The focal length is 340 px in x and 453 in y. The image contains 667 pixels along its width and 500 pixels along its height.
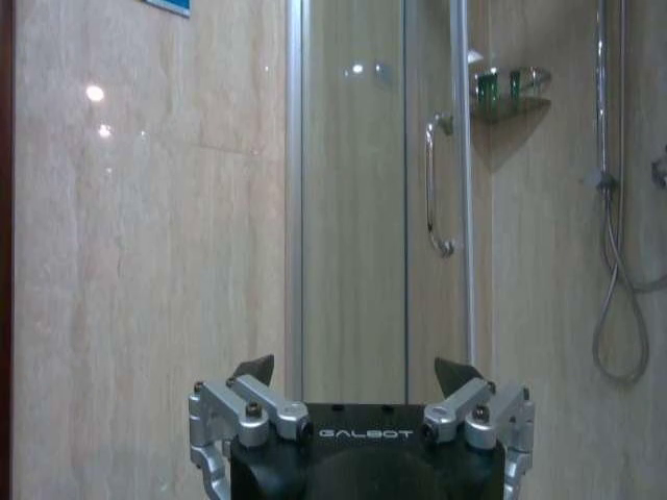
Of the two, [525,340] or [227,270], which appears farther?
[525,340]

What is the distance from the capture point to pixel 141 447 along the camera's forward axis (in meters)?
0.662

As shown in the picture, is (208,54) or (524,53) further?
(524,53)

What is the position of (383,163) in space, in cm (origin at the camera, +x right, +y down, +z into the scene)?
(7.4, -11.5, 58.1)

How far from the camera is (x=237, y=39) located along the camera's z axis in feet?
2.561

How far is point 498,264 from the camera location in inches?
49.17

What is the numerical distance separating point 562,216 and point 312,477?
122.4 cm

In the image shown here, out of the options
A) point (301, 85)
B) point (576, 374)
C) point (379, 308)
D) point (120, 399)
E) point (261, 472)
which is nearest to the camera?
point (261, 472)

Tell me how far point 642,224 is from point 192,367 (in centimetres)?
118.2

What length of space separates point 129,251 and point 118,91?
234 mm

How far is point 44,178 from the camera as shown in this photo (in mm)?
593

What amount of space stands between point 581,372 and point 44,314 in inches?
52.34

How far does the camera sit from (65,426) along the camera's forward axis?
0.601 m

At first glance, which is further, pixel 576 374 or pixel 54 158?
pixel 576 374

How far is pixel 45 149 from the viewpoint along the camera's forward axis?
0.595 metres

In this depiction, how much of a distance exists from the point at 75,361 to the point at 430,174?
0.665 meters

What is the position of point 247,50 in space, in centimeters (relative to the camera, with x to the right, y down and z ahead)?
(-21.5, -35.5, 79.3)

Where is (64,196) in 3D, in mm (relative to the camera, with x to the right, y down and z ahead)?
(-496, -76, 608)

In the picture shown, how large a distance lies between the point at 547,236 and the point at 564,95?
34.6cm

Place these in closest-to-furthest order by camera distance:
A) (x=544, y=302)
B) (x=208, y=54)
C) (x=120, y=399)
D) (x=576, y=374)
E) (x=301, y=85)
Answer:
(x=120, y=399) < (x=208, y=54) < (x=301, y=85) < (x=576, y=374) < (x=544, y=302)

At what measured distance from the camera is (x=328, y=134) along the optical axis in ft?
2.561

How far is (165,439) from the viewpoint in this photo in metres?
0.683

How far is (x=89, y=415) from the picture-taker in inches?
24.38
